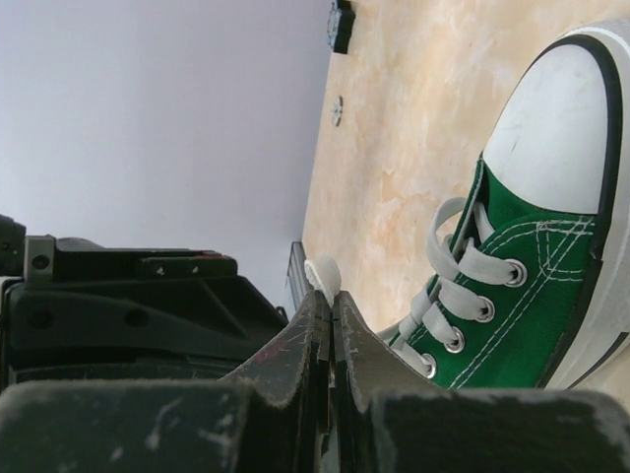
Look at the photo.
**I want the depth gap: how far behind the point at column 340, row 297 is the point at column 410, row 103?**
20.5 centimetres.

**What distance is the point at column 358, row 295 from the camera at?**
43.9 centimetres.

**is the point at column 514, row 157 closer than 30 centimetres to the camera**
Yes.

**depth of the point at column 572, row 195**
12.2 centimetres.

**Calculate the distance from the point at column 572, row 195 to the point at column 100, row 163.**
73.0 centimetres.

